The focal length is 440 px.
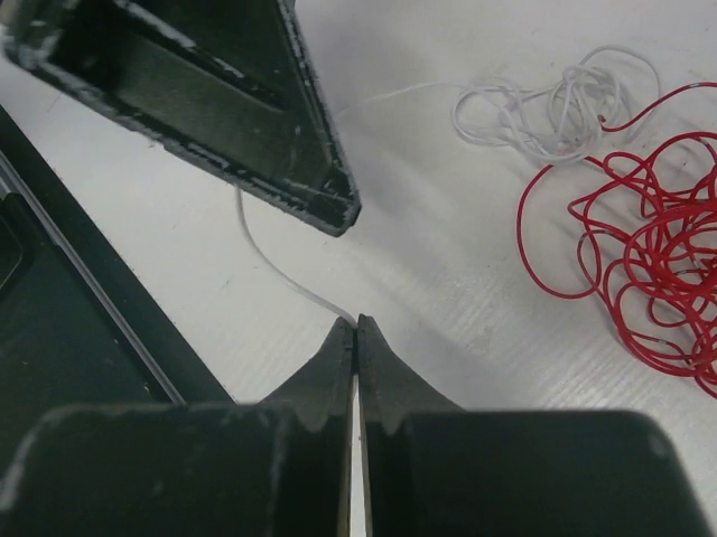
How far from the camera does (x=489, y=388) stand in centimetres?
20.0

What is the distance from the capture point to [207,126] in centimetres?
11.3

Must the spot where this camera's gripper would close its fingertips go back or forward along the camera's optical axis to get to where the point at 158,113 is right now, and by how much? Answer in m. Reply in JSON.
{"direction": "back", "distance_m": 0.042}

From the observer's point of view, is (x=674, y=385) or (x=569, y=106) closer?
(x=674, y=385)

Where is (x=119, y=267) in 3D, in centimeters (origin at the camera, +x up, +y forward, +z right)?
(0.4, 28.8, -16.0)

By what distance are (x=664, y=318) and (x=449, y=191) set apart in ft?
0.357

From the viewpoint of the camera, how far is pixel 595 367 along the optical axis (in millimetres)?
187

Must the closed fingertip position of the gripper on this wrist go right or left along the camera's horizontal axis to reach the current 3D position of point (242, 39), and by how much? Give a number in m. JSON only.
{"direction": "left", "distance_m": 0.029}

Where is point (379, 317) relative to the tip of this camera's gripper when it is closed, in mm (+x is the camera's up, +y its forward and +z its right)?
(-4, 73, 11)

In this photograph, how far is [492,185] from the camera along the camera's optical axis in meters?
0.213

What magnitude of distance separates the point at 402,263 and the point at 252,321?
92 mm

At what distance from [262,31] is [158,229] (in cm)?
19.9

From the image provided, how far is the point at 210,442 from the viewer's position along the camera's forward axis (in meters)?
0.032

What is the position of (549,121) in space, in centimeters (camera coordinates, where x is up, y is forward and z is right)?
(7.3, 20.8, 9.1)

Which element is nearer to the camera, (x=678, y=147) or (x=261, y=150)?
(x=261, y=150)

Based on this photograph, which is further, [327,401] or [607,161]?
[607,161]

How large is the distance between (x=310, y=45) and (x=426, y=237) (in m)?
0.141

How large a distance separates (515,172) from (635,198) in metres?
0.053

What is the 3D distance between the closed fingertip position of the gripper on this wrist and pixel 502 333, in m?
0.086

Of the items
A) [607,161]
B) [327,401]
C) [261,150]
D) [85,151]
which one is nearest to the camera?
[327,401]

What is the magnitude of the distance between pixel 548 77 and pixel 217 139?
0.173 m

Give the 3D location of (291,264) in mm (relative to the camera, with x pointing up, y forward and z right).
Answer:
(5, 244, -38)

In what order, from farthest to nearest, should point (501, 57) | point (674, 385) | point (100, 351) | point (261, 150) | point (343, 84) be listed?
point (100, 351)
point (343, 84)
point (501, 57)
point (674, 385)
point (261, 150)

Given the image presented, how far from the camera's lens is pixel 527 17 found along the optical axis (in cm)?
21.9

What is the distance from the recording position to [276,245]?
249 millimetres

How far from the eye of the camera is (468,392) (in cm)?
20.3

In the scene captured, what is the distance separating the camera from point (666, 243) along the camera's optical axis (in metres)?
0.183
